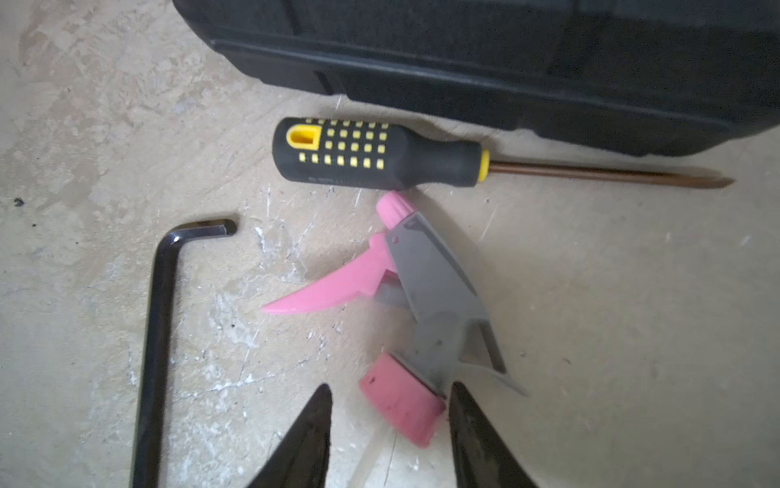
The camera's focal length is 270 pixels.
Question: If y coordinates were measured upward from the bottom edge of the photo, which of the hex key near 156,338 or the screwdriver near 380,154 would have the larger y?
A: the screwdriver B: the hex key
Answer: A

Question: If this photo were flipped left to right, would the hex key near 156,338 appear to the right or left of the screwdriver near 380,154?
A: left B: right
Answer: B

Question: To approach the screwdriver near 380,154 from the side facing the hex key near 156,338, do I come in from the right or left, in the camera view?
A: left B: right
Answer: A

